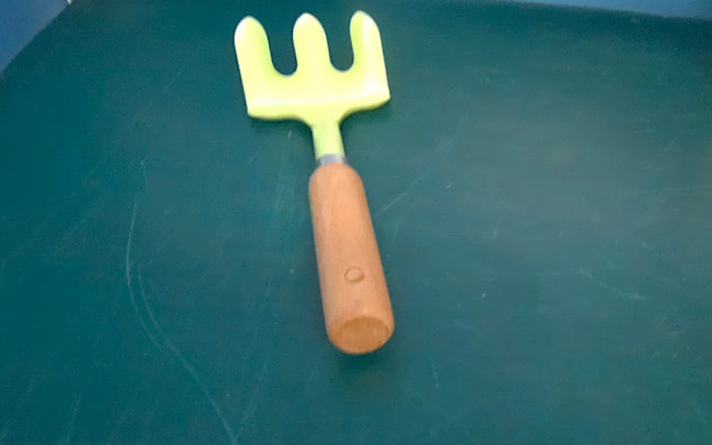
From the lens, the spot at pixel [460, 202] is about 224 mm away.
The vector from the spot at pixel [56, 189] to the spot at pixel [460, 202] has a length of 175 mm.
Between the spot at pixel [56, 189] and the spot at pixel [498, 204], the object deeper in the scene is the spot at pixel [56, 189].
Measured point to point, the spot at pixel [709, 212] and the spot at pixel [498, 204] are 101 mm apart.
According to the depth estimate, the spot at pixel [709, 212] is 204 mm from the camera.
